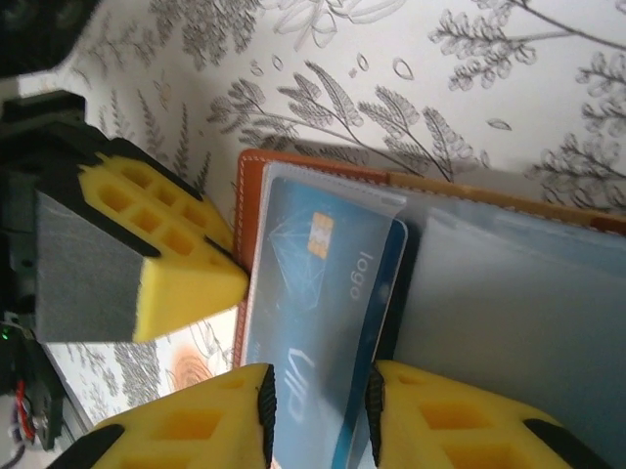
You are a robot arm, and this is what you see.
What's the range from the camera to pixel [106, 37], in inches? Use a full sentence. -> Looking through the camera, pixel [106, 37] is about 8.2 in away.
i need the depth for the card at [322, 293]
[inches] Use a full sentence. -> Relative to the camera, the card at [322, 293] sits at a depth of 4.1 in.
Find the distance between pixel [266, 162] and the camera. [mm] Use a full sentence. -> The camera is separated from pixel [266, 162] by 121 mm.
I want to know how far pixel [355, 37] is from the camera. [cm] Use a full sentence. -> The z-distance from the camera to pixel [355, 37] is 10.7 cm.
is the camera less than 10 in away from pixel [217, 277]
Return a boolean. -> true
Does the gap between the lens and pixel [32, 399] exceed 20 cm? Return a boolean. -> true
